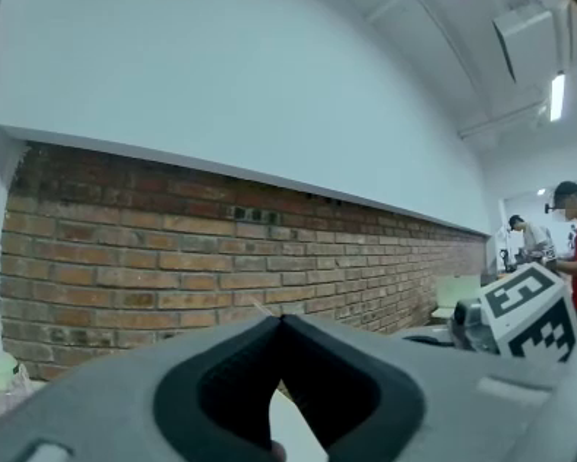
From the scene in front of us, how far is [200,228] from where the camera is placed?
687mm

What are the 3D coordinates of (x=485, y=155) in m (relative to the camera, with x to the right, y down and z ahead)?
(3.956, -1.419, 3.418)

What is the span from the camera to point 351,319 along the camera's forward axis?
1047mm

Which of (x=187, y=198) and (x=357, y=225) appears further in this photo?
(x=357, y=225)

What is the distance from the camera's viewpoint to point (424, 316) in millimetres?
1557

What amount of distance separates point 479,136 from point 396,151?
3.399 m

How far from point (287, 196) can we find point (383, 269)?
765 mm

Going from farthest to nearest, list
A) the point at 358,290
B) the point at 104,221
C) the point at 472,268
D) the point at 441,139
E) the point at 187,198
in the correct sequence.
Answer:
the point at 472,268, the point at 441,139, the point at 358,290, the point at 187,198, the point at 104,221

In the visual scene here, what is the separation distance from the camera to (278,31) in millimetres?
781

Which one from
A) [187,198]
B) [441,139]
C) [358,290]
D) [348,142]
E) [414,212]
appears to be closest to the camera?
[187,198]

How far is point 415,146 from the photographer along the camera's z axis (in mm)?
1454

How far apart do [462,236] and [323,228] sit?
252.3cm

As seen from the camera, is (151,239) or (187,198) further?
(187,198)

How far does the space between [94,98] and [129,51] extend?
0.191 m

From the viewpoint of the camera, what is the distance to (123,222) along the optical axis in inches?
21.70

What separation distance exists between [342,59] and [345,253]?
110.4cm

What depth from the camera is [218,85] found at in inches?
23.59

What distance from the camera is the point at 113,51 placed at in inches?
15.90

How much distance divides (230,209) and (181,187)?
17.8 cm

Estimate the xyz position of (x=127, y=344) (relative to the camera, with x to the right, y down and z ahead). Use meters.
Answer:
(-0.458, 0.336, 0.522)

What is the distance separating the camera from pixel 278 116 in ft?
2.388

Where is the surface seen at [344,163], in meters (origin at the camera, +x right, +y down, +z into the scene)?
(0.241, -0.291, 0.910)

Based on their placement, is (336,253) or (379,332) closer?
(336,253)
